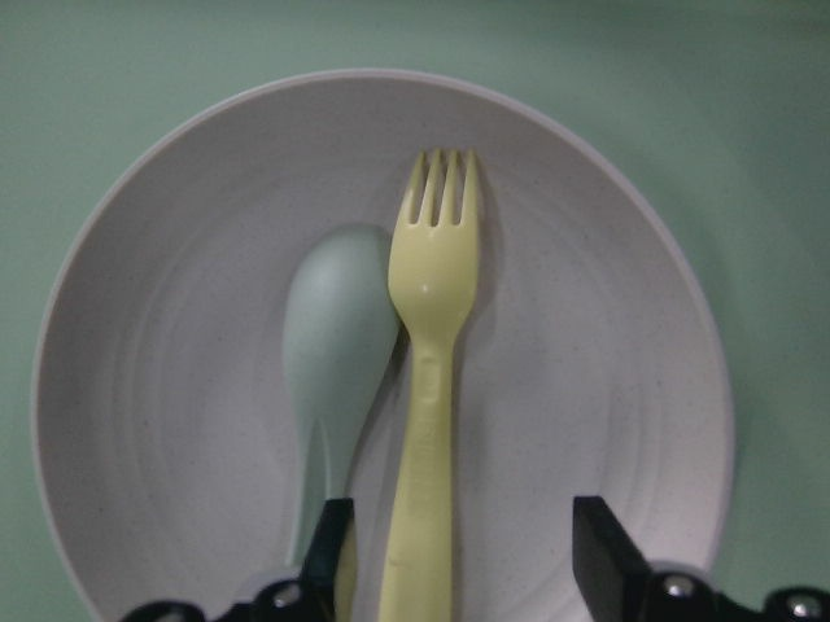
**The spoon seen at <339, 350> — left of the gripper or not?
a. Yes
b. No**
a.

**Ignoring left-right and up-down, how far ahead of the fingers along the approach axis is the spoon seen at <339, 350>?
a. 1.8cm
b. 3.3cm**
a.

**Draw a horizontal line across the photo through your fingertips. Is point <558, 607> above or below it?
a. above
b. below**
b.

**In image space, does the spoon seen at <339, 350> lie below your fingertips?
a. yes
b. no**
b.

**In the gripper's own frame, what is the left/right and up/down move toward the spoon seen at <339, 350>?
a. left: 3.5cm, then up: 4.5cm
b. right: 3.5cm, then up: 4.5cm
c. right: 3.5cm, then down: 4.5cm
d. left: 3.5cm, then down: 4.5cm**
a.

